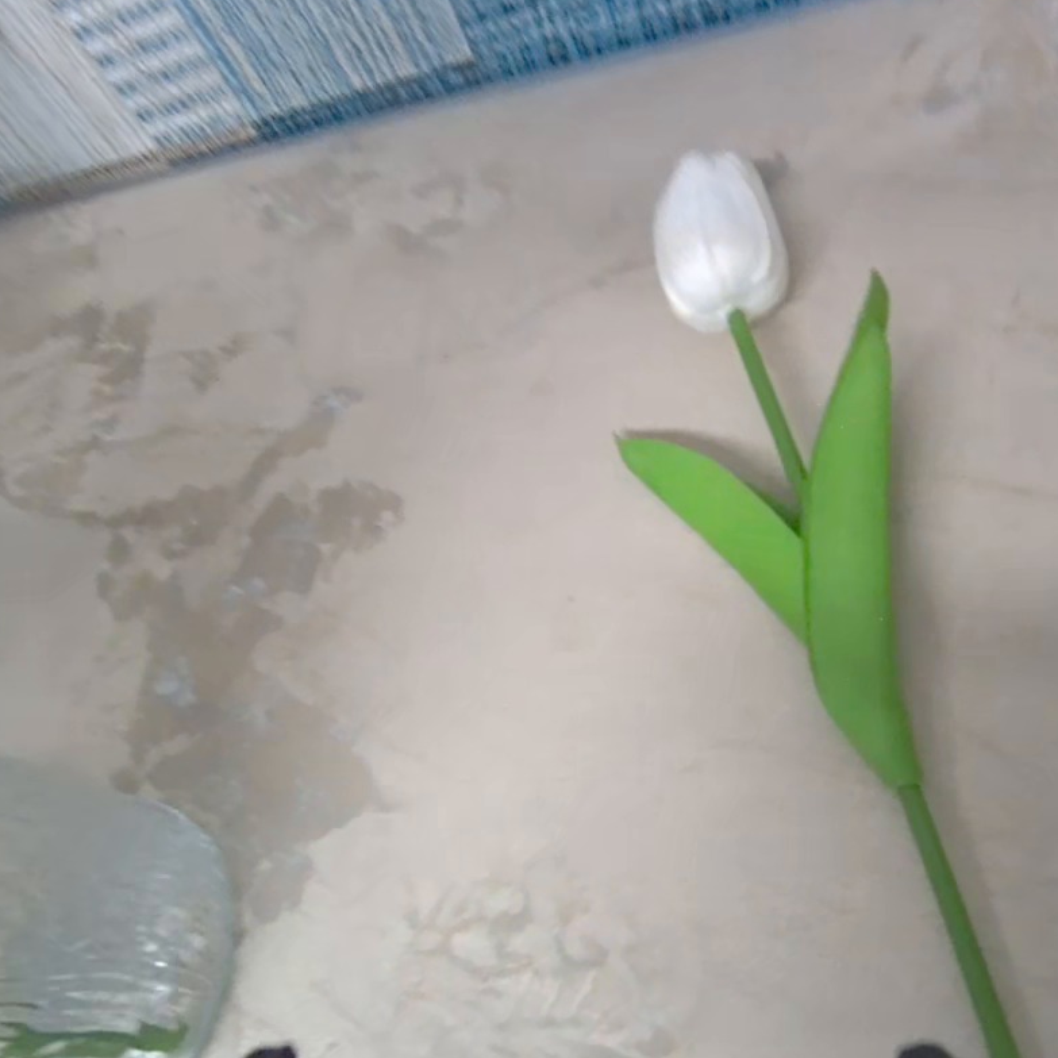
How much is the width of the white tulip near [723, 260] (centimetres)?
~3.3 centimetres
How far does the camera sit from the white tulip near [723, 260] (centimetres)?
~23.9 centimetres
